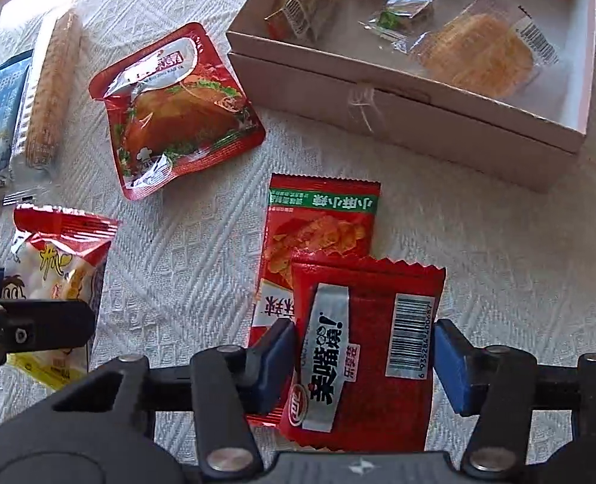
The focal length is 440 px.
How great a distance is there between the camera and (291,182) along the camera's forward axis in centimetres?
24.9

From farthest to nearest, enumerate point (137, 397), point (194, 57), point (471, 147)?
1. point (194, 57)
2. point (471, 147)
3. point (137, 397)

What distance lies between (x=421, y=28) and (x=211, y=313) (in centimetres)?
22.4

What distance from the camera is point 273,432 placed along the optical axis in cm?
21.5

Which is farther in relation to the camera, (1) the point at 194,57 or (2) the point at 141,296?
(1) the point at 194,57

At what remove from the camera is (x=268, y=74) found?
0.771 feet

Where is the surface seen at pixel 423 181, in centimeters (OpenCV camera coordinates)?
(7.0, -3.4, 24.2)

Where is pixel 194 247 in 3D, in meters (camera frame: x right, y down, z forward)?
(-0.060, 0.004, 0.254)

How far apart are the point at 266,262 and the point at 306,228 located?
28 millimetres

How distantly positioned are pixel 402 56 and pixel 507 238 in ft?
0.433

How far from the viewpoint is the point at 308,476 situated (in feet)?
0.177

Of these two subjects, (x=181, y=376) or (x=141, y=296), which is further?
(x=141, y=296)

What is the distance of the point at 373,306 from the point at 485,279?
133 mm

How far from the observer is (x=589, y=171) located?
0.740 feet

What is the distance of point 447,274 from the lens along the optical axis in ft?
0.737

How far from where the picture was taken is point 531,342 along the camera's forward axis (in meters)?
0.207

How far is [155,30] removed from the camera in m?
0.315

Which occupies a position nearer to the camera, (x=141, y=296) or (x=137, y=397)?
(x=137, y=397)

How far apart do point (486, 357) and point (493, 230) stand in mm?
160

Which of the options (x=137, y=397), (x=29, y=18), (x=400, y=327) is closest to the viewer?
(x=137, y=397)

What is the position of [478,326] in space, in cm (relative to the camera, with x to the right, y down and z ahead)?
(9.2, 4.5, 21.4)

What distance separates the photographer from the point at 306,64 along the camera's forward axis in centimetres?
21.4

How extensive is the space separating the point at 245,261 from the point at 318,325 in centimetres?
13.6
